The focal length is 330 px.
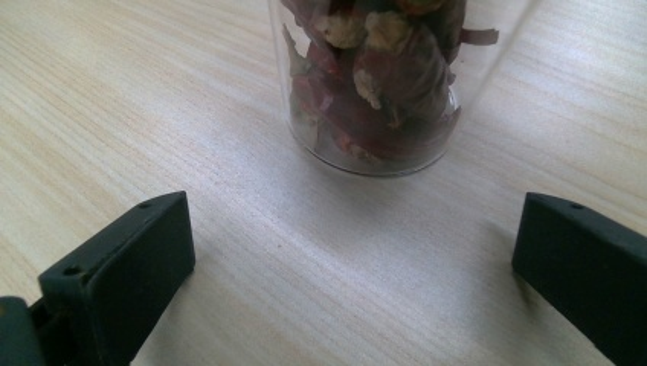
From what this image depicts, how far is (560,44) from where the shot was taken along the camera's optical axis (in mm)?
138

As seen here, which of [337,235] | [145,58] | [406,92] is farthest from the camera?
[145,58]

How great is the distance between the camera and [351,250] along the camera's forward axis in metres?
0.10

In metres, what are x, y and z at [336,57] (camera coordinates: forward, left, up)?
(0.074, -0.003, 0.028)

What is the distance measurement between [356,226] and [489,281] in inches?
1.61

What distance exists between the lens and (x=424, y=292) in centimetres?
9.3

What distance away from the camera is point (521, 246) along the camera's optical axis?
81 mm

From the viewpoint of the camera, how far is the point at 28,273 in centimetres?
9.6

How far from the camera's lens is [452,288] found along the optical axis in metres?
0.09

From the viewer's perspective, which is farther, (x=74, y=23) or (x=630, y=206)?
(x=74, y=23)

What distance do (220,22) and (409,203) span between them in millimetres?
113

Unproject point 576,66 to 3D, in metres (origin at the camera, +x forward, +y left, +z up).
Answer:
(0.133, -0.102, 0.047)

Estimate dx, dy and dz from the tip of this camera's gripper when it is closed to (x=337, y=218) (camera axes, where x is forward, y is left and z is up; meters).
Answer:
(-0.009, 0.004, -0.005)

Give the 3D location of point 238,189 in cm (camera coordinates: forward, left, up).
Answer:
(10.8, 2.7, -0.2)

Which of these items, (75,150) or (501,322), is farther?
(75,150)

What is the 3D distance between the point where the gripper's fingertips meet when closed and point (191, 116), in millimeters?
65

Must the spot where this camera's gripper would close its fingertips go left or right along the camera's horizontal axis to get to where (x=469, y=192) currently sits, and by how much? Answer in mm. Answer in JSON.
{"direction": "right", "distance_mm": 39}

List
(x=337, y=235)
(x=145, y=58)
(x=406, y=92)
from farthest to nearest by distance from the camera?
1. (x=145, y=58)
2. (x=337, y=235)
3. (x=406, y=92)

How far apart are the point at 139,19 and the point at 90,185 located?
0.271 ft

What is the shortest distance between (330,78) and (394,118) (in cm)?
2.0

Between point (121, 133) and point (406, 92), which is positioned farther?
point (121, 133)

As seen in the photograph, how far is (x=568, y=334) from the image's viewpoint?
0.09m

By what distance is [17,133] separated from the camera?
0.12 m

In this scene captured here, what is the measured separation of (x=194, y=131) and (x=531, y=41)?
14.2 cm

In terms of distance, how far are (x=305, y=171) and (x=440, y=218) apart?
4.5cm

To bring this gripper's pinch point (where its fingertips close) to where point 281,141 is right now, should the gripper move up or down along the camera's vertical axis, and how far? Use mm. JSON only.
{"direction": "up", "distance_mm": 21}

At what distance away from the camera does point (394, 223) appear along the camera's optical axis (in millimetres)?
103
